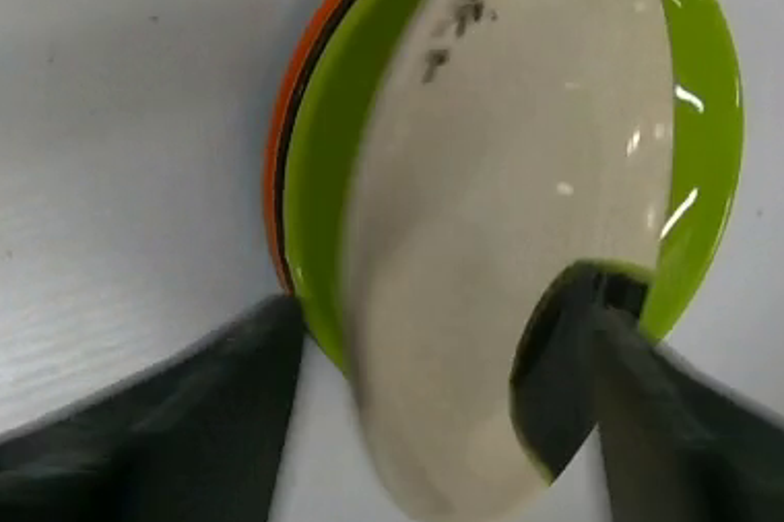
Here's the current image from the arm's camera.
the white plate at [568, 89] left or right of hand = right
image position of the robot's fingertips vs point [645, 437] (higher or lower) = higher
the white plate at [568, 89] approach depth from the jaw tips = 2.6in
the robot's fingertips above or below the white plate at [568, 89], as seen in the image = below
